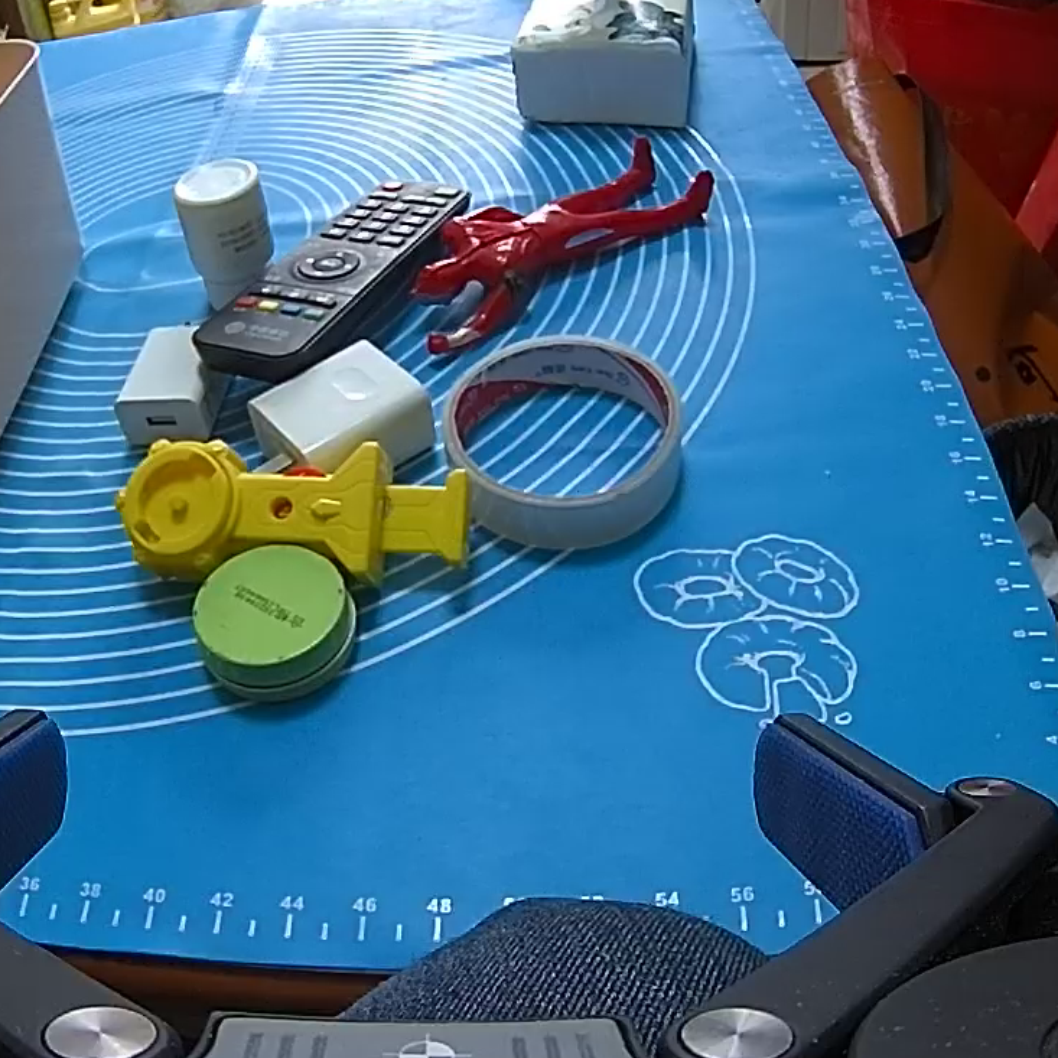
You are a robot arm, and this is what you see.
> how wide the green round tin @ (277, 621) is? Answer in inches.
1.9
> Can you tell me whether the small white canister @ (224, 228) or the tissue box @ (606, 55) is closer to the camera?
small white canister
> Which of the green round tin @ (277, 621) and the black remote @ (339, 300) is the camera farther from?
black remote
